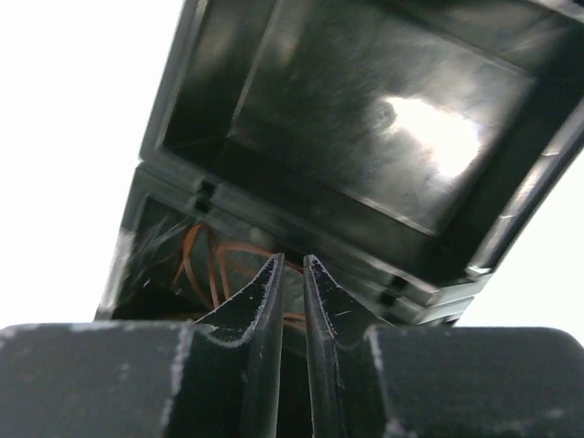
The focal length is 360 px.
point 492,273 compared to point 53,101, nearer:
point 492,273
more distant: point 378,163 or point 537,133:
point 378,163
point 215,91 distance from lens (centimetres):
17.8
